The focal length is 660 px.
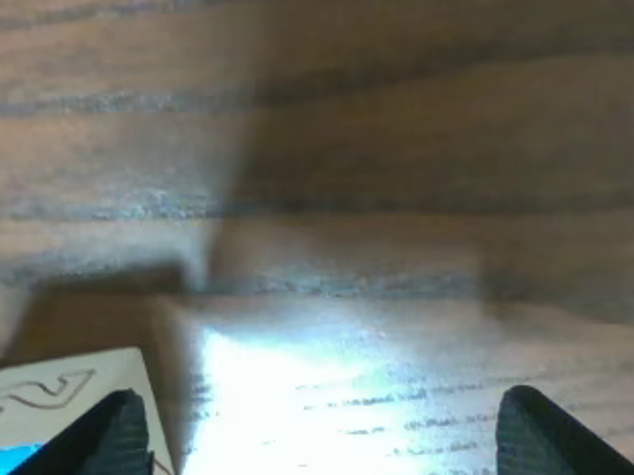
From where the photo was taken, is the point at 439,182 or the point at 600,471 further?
the point at 439,182

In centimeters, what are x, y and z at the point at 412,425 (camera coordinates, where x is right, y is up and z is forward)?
(1.7, -3.3, 12.0)

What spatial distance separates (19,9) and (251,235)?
0.175ft

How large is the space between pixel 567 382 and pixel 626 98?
49mm

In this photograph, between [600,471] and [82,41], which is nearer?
[600,471]

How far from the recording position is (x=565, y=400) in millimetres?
117

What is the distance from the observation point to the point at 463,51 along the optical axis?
0.336 ft

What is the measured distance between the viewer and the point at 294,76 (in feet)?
0.346

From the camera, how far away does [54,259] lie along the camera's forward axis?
0.384 ft

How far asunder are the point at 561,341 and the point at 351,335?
3.6cm

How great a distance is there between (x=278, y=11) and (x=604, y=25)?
5.1 centimetres

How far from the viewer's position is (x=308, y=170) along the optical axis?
0.109 m

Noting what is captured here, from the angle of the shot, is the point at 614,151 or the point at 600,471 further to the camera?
the point at 614,151

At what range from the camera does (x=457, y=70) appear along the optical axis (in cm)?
10.3

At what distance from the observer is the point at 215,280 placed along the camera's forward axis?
0.380ft

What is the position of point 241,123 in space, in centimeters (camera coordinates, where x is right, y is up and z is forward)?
(-1.2, 1.9, 10.8)

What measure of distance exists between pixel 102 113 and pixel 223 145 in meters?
0.021

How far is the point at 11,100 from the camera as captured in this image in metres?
0.110

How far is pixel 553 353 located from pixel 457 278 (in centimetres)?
2.1

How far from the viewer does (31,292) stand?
119 mm

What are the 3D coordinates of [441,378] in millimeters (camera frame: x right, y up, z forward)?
(22, -24, 117)
